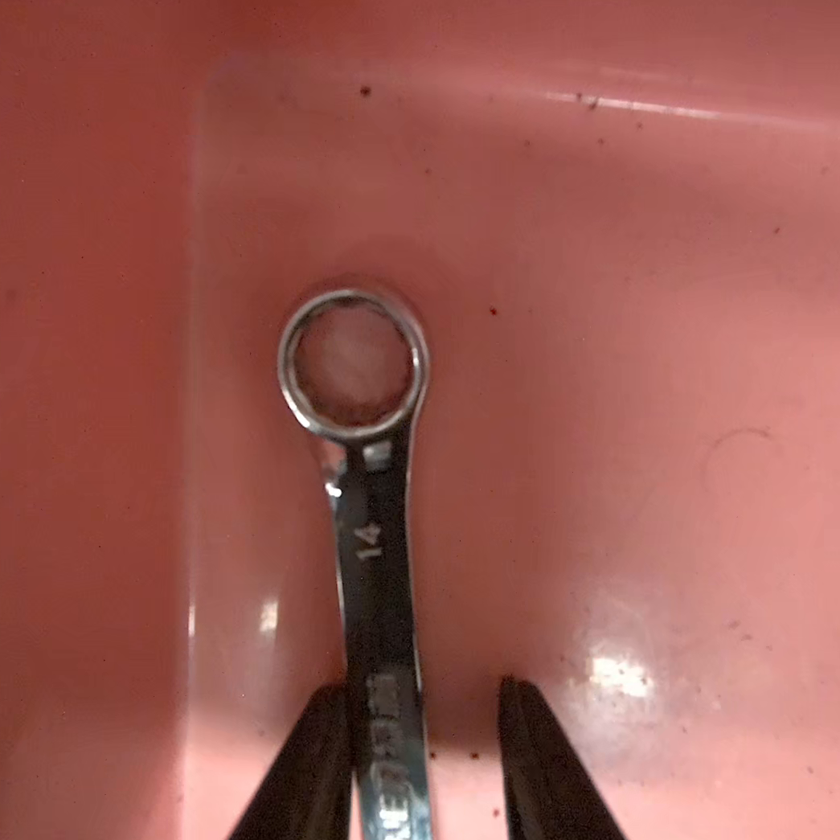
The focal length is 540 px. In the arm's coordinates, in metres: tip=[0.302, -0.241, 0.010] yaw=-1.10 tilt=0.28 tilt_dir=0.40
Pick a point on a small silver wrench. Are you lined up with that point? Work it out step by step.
Small silver wrench: pixel (375, 555)
Where the gripper would land: (431, 712)
Gap right in the image ≈ -0.008 m
Gap up in the image ≈ 0.031 m
Image right, in the arm's axes = (cos(yaw), sin(yaw)) = (cos(-1.10), sin(-1.10)) = (0.454, -0.891)
Image up, in the arm's axes = (-sin(yaw), cos(yaw)) = (0.891, 0.454)
Move = gap right × image right + gap up × image up = -0.008 × (0.454, -0.891) + 0.031 × (0.891, 0.454) = (0.024, 0.021) m
Target = tip + move = (0.302, -0.241) + (0.024, 0.021) = (0.326, -0.220) m
Distance to move = √(0.024² + 0.021²) = 0.032 m
Lined up (within 0.02 m)? 0.032 ≥ 0.02, so no
